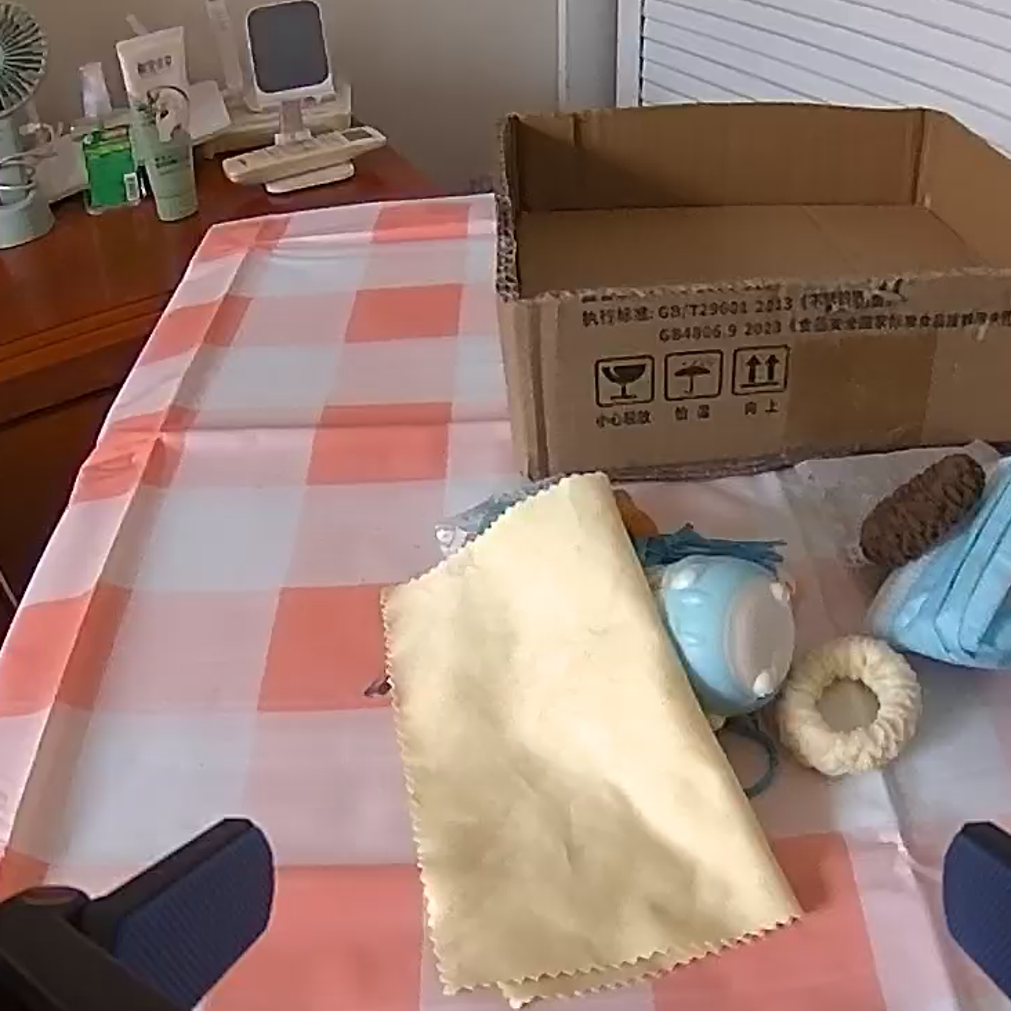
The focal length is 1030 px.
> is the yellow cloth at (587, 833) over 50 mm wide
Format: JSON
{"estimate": true}
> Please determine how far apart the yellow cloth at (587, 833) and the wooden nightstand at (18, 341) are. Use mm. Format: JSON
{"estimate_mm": 571}
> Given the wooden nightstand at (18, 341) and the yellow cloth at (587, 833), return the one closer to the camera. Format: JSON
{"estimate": "yellow cloth"}
